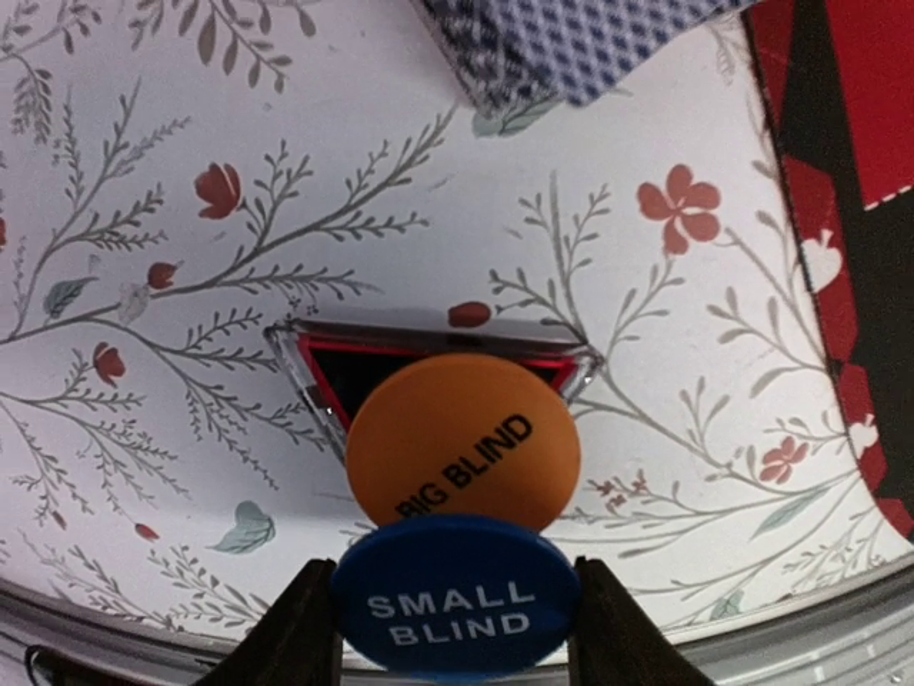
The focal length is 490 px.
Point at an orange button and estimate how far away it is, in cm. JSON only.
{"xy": [464, 435], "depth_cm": 9.3}
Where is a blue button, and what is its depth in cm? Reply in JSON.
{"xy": [443, 599], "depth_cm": 7.9}
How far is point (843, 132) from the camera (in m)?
0.082
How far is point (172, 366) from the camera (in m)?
0.106
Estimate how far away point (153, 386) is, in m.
0.107
